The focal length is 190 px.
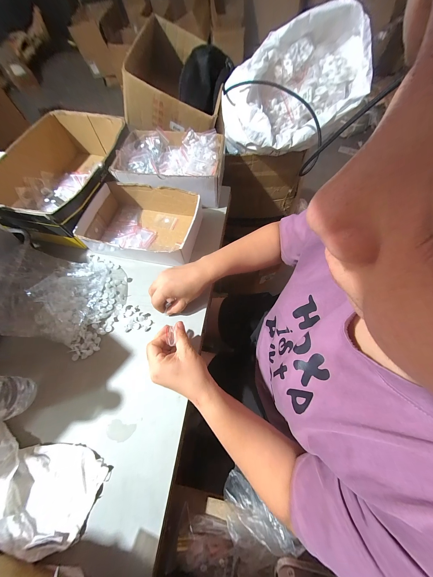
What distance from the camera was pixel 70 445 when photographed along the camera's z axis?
302 millimetres

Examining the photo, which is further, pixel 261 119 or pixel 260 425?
pixel 261 119

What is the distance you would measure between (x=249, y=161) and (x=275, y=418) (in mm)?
636

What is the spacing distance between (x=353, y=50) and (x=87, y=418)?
2.979ft

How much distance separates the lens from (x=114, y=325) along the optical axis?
0.384 meters

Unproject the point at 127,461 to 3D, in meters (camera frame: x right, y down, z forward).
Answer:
(-0.136, 0.265, 0.294)

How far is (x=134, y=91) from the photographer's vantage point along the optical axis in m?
0.458

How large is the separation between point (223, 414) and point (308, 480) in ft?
0.393

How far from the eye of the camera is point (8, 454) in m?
0.283

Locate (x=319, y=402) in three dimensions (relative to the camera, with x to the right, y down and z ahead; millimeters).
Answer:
(119, 131, 222)

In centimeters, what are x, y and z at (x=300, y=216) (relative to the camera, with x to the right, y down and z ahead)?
(14.8, -12.7, 34.1)

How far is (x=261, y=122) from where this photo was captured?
424 millimetres

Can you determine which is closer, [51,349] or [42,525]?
[42,525]

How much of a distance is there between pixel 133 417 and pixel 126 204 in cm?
46.9

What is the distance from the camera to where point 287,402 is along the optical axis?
261 mm

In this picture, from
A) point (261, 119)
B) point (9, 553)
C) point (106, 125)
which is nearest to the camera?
point (9, 553)

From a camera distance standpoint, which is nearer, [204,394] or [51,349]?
[204,394]

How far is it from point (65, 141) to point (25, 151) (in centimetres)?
11.6

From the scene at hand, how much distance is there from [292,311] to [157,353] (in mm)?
217

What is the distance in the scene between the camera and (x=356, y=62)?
0.422m

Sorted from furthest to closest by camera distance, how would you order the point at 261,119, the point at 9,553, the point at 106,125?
the point at 106,125 > the point at 261,119 > the point at 9,553

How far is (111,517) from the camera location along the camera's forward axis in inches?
10.64

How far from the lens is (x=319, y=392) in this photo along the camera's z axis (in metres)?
0.228
